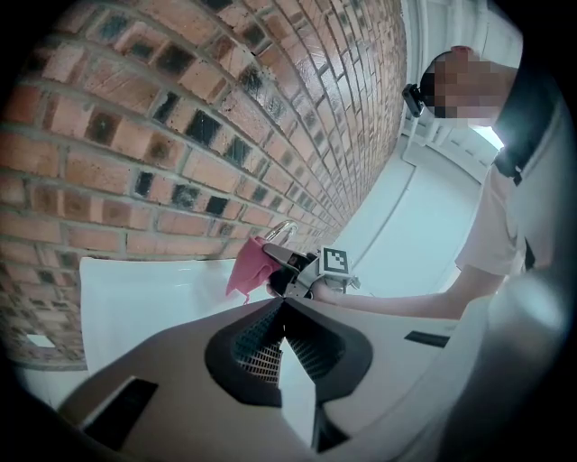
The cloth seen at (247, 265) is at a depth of 12.2 in.
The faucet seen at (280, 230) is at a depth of 14.0 in.
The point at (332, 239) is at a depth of 57.9 in.
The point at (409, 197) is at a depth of 49.1 in.
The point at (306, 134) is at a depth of 12.9 in.
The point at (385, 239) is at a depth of 53.4 in.
